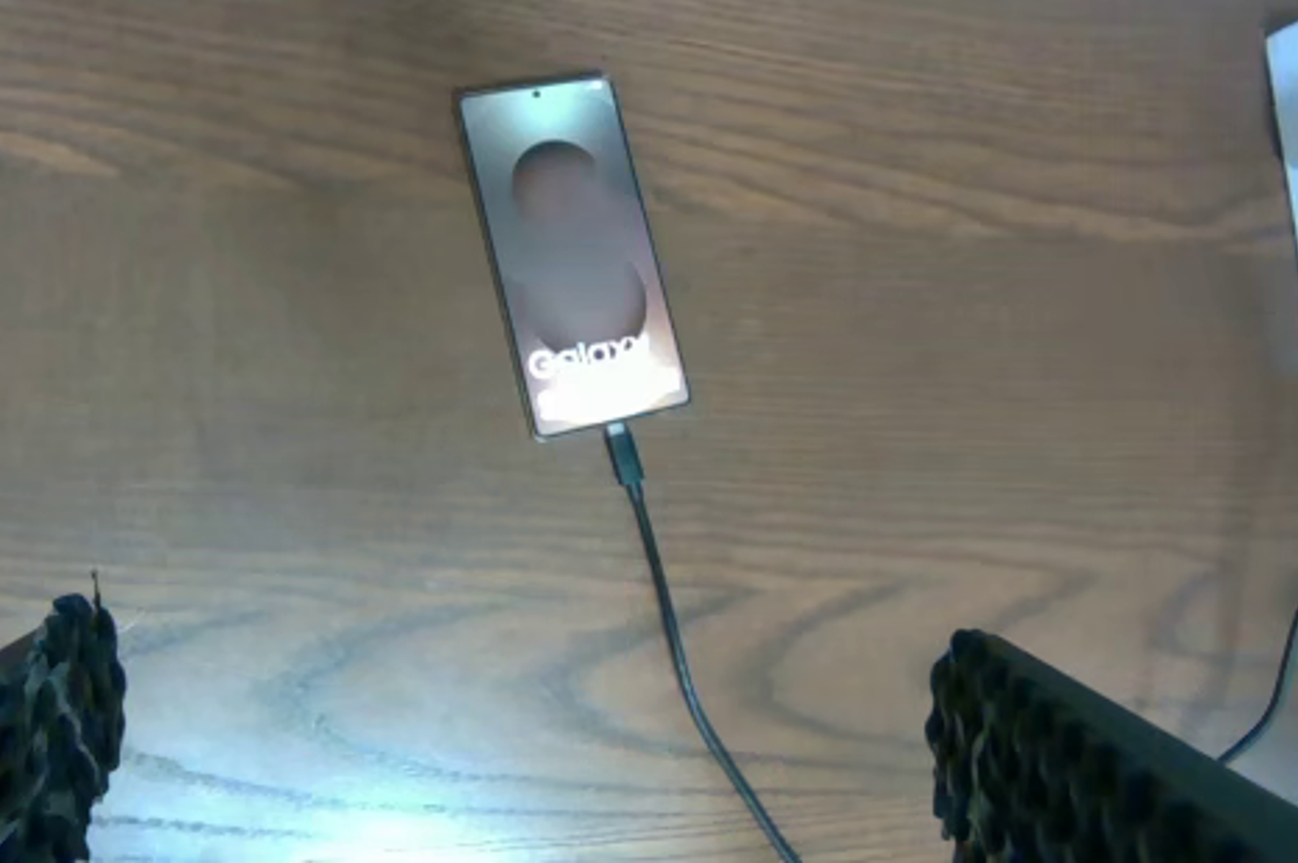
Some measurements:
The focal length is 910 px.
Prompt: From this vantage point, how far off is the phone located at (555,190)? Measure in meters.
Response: 0.421 m.

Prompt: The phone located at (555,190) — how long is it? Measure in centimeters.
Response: 16.2 cm.

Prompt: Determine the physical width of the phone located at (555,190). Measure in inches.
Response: 3.0 in.

